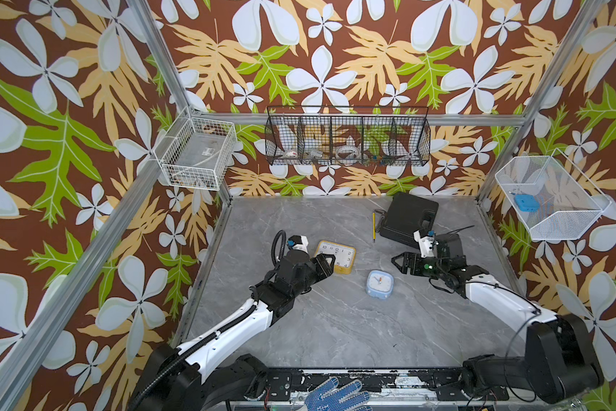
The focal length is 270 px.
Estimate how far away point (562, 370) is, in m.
0.421
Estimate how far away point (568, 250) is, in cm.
77.6
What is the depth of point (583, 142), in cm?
73.0
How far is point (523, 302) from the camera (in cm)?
51.2
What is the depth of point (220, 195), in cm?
122.0
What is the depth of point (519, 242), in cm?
100.9
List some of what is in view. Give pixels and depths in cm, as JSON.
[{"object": "black wire basket", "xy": [379, 136], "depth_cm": 98.2}, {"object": "yellow pencil", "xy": [374, 218], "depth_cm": 115.0}, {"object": "blue object in basket", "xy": [528, 203], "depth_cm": 84.5}]
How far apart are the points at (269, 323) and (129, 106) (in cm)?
65.9
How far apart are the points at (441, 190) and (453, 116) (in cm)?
37.1
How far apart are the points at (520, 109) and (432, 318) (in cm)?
79.5
